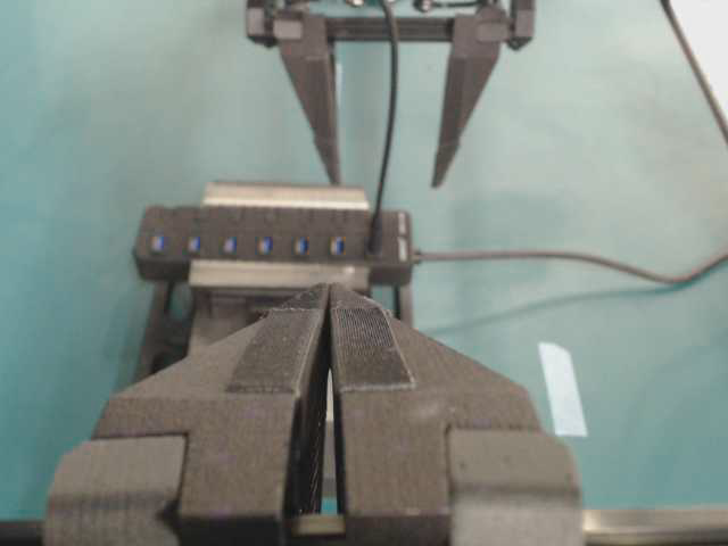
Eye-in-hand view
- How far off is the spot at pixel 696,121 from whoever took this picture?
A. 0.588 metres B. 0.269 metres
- A
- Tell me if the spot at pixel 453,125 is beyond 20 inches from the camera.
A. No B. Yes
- A
